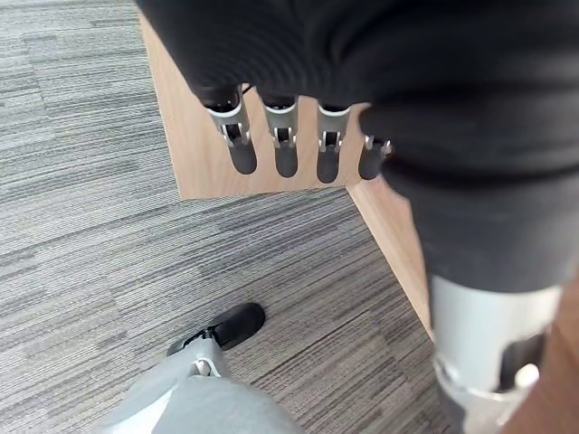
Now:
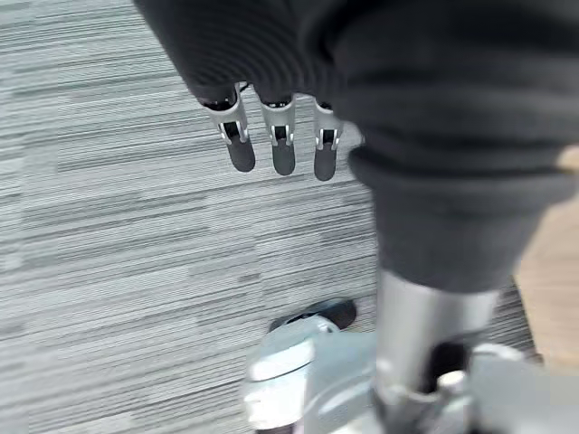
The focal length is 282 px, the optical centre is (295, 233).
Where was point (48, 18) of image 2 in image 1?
out of view
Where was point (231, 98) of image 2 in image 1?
on the gripper
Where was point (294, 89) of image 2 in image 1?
on the gripper
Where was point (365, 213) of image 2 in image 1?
[246, 236]
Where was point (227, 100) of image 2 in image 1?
on the gripper
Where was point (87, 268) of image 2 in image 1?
out of view
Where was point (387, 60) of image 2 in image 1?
on the gripper
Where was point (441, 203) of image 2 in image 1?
on the gripper
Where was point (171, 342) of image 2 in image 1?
out of view
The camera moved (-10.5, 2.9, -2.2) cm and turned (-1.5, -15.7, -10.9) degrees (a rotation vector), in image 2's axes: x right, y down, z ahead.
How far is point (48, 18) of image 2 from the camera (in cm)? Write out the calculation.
Match in image 1: out of view, so can't triangulate
Estimated depth: about 73.8 cm
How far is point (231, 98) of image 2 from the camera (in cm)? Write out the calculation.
Match in image 1: it moves with the camera, so can't triangulate
Estimated depth: about 10.5 cm
